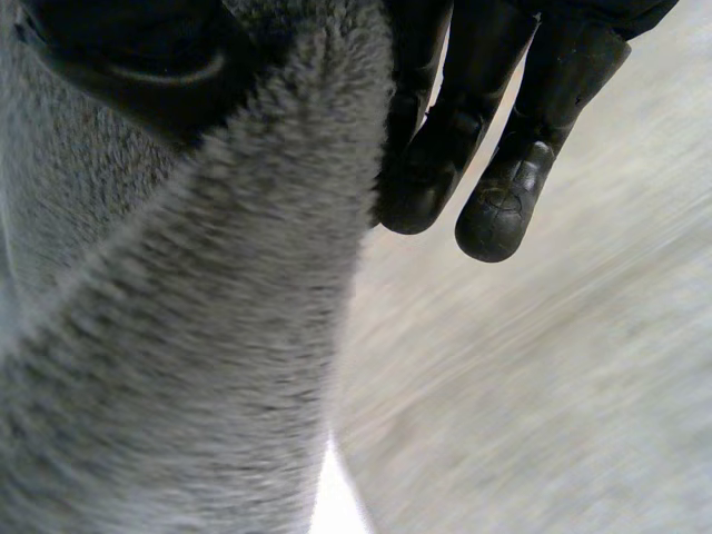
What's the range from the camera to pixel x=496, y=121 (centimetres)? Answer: Roughly 70.8 cm.
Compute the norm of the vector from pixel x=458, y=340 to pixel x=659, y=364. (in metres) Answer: My estimate is 0.234 m.
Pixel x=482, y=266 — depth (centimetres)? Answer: That's 63.4 cm.
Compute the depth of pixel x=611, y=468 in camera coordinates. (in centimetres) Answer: It's 49.0 cm away.
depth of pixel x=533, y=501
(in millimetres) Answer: About 508 mm.
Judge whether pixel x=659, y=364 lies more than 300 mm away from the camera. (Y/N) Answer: Y
